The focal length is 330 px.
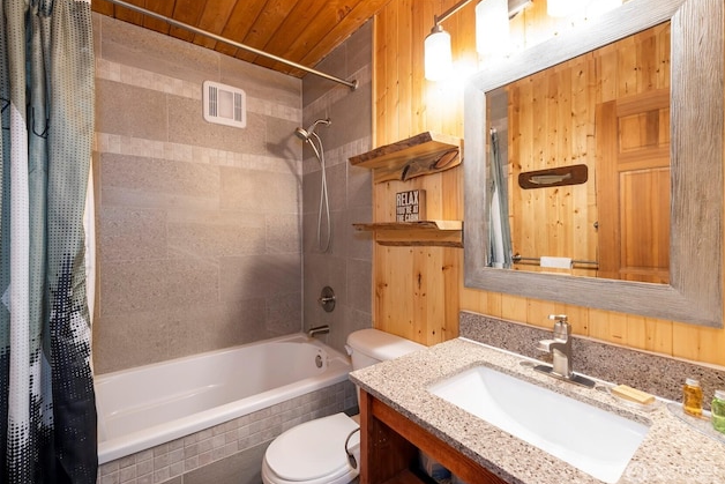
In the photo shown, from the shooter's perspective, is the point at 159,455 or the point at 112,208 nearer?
the point at 159,455

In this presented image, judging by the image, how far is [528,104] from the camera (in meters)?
1.14

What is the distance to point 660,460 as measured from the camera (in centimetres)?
60

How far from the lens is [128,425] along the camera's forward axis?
5.93 ft

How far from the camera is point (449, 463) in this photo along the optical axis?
730 millimetres

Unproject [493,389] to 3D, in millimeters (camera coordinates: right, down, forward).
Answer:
(410, 462, 1039)

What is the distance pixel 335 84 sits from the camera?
211 cm

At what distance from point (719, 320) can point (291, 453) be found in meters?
1.32

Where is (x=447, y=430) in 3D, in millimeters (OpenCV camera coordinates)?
(182, 404, 714)

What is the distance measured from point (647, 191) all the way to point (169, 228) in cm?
221

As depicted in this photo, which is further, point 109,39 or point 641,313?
point 109,39

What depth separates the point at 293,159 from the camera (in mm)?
2453

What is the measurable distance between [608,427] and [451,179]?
0.94 meters

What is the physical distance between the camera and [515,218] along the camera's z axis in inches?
46.3

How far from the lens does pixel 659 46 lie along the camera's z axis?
2.81ft

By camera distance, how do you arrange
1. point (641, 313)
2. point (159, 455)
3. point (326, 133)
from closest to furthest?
1. point (641, 313)
2. point (159, 455)
3. point (326, 133)

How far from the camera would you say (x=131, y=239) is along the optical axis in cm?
189

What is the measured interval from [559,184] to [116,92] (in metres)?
2.22

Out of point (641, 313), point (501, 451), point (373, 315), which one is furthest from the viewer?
point (373, 315)

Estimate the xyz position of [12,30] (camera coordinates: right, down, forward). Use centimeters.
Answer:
(-115, -69, 109)

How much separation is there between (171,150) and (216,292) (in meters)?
0.91

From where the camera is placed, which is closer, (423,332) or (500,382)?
(500,382)

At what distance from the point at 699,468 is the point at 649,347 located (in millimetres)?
356
